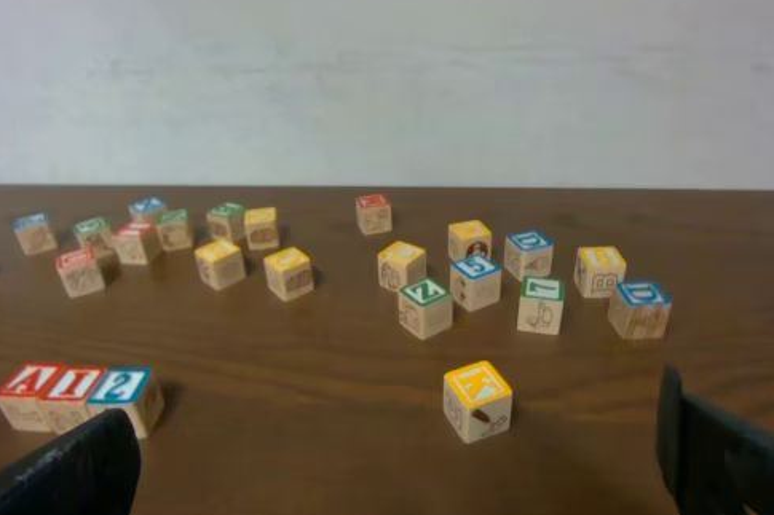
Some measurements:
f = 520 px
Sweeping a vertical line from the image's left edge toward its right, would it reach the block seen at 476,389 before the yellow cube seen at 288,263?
no
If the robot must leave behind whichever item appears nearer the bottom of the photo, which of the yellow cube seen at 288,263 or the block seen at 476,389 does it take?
the yellow cube
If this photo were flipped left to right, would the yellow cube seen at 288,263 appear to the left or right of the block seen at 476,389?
right
